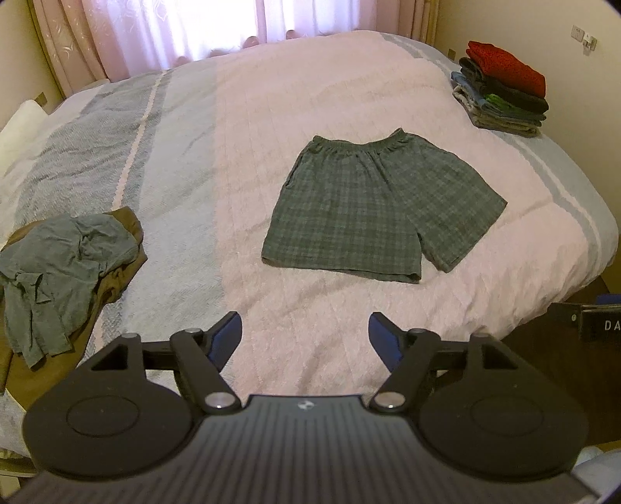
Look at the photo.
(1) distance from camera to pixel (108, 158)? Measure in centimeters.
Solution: About 66.9cm
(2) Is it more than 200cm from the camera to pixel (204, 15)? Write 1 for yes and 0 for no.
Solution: 0
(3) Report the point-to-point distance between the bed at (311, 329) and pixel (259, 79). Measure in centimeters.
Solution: About 91.1cm
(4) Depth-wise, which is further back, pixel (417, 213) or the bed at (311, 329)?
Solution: Pixel (417, 213)
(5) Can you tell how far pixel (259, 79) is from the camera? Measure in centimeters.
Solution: About 92.5cm
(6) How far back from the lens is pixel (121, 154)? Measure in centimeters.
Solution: About 69.9cm
